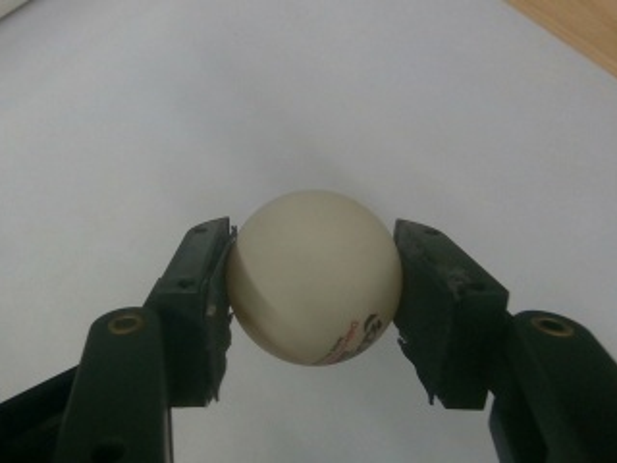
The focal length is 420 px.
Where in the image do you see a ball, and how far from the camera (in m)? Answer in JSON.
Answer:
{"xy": [315, 278], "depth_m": 0.072}

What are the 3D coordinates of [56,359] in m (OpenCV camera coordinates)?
(-0.132, 0.067, 0.206)

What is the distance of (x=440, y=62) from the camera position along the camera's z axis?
28.7cm

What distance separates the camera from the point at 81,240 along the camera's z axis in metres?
0.226

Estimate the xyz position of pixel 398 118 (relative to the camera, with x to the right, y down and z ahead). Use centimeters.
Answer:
(5.6, -7.1, 27.0)

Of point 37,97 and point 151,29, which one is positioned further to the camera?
point 151,29

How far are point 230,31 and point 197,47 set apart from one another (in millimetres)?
25

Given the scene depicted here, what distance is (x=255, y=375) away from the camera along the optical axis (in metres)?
0.215

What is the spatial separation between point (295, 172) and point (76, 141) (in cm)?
13.6

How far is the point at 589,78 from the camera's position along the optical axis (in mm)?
294

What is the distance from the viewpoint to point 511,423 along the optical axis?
0.221 feet

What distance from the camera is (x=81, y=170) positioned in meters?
0.239

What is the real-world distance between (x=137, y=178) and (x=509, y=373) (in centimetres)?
22.4

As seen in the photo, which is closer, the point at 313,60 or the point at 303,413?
the point at 303,413

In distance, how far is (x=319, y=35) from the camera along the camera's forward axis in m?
0.285

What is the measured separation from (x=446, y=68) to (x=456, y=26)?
37 mm

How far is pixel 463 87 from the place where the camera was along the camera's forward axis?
28.2cm

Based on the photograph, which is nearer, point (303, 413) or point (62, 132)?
point (303, 413)
